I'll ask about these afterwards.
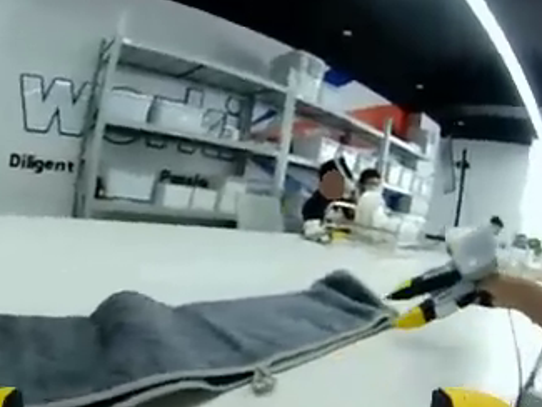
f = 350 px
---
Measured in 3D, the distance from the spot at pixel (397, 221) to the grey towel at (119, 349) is 136 cm.
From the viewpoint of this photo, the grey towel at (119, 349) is 27 cm away.
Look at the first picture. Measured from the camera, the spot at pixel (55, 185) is 238 cm away.
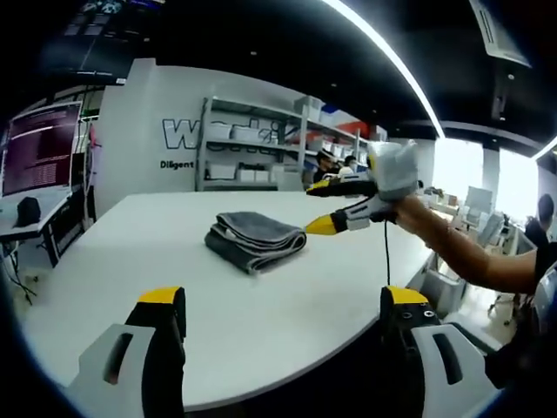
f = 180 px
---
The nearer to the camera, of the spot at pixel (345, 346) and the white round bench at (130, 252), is the spot at pixel (345, 346).
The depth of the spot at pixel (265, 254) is 34 cm.
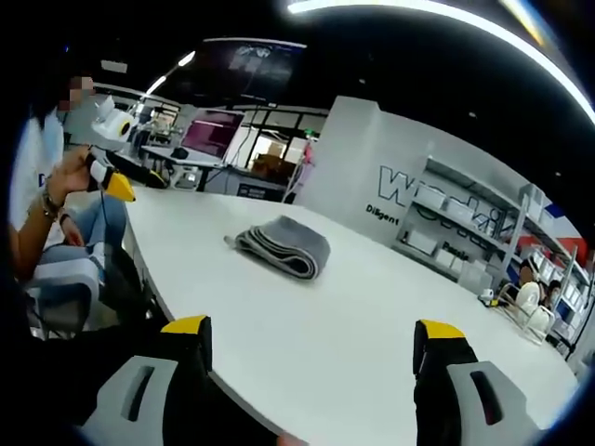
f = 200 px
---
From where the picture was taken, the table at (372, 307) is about 37 cm away.
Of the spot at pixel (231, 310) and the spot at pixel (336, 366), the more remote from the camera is the spot at pixel (231, 310).
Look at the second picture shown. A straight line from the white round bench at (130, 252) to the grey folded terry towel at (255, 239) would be 29 cm long.
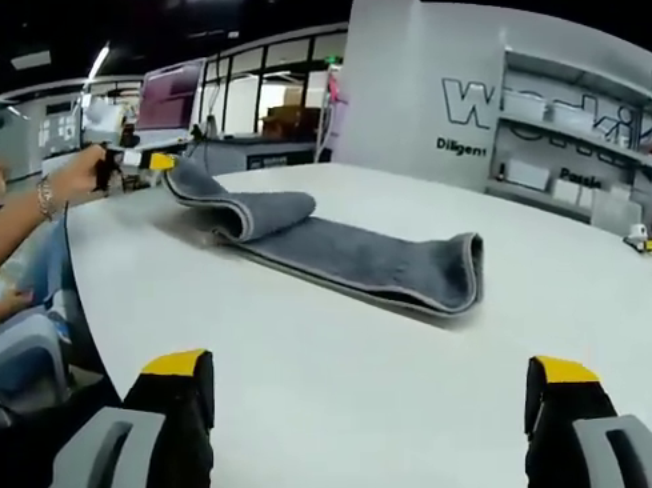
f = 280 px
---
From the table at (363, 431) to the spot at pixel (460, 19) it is 326 cm.
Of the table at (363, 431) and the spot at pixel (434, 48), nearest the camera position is the table at (363, 431).
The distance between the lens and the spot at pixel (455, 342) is 23 cm.
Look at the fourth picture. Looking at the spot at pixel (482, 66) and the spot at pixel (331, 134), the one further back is the spot at pixel (331, 134).
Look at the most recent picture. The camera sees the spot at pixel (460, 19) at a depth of 194 cm.
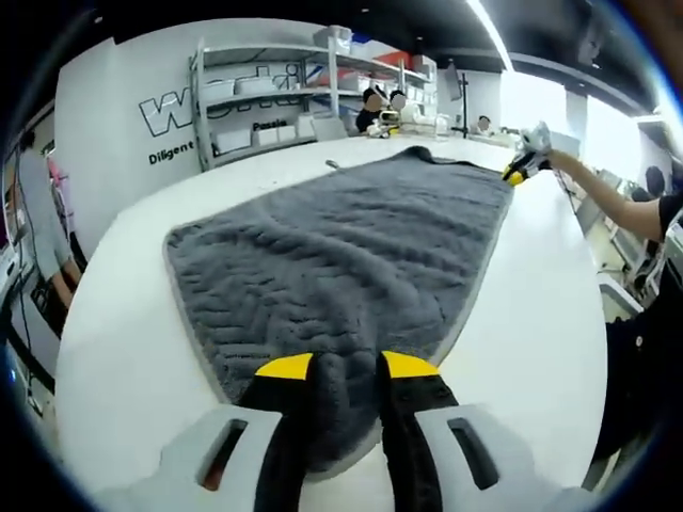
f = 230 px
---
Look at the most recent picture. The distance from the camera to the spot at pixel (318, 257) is 20 cm.
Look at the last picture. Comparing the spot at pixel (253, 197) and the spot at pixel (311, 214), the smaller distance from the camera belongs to the spot at pixel (311, 214).
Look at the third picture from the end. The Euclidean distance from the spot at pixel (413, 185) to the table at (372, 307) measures 270 cm.
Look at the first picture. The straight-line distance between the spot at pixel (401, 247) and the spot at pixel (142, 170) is 219 cm.
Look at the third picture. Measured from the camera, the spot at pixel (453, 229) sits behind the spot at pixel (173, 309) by 208 cm.
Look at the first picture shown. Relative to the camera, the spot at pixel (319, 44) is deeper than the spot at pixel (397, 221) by 222 cm.
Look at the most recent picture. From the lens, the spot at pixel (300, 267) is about 20 cm away.
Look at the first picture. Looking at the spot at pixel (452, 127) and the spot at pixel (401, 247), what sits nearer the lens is the spot at pixel (401, 247).
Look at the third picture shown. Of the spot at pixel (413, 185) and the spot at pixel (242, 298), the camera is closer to the spot at pixel (242, 298).
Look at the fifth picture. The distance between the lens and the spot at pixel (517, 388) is 9 cm.
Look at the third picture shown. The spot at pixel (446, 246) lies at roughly 231 cm from the camera.
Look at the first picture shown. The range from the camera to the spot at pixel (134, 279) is 55 cm.
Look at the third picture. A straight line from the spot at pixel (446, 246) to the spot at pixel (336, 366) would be 288 cm long.
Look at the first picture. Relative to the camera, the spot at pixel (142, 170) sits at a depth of 284 cm.
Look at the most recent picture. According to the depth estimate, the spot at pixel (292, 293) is 17 cm from the camera.
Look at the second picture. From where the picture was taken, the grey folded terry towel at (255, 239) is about 34 cm away.
